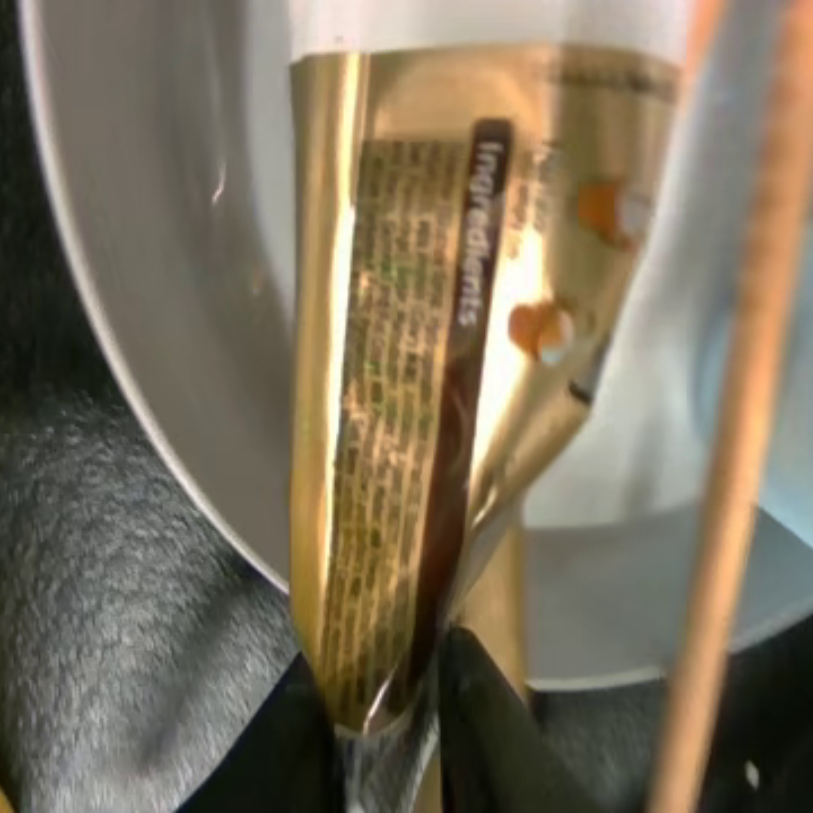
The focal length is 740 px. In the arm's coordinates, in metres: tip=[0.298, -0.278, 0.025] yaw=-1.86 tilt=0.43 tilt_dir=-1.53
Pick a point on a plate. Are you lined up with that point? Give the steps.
Plate: at (175, 339)
Spot straight below the gripper: (321, 559)
Gap right in the picture ~ -0.021 m
Gap up in the picture ~ 0.041 m
Picture right, in the arm's axes = (cos(yaw), sin(yaw)) = (cos(-1.86), sin(-1.86)) = (-0.285, -0.958)
Picture up, in the arm's axes = (-sin(yaw), cos(yaw)) = (0.958, -0.285)
Move = gap right * picture right + gap up * picture up = -0.021 * (-0.285, -0.958) + 0.041 * (0.958, -0.285) = (0.045, 0.008) m
New position = tip + move = (0.298, -0.278) + (0.045, 0.008) = (0.343, -0.270) m
Distance to move = sqrt(0.045**2 + 0.008**2) = 0.046 m
Lined up (within 0.02 m)? 0.046 >= 0.02, so no
